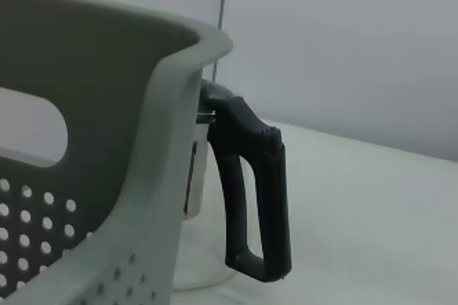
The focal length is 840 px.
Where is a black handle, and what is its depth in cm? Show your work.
Pixel: (236, 134)
Endpoints: (238, 97), (266, 280)
Span in pixels = sqrt((266 - 238)^2 + (280 - 97)^2) = 185 px
Physical span: about 10.7 cm
Depth = focal length * physical span / span in pixels = 840 * 10.7 / 185 = 48.6 cm
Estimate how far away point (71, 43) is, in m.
0.293
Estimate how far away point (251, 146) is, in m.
0.463
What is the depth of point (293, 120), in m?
0.891
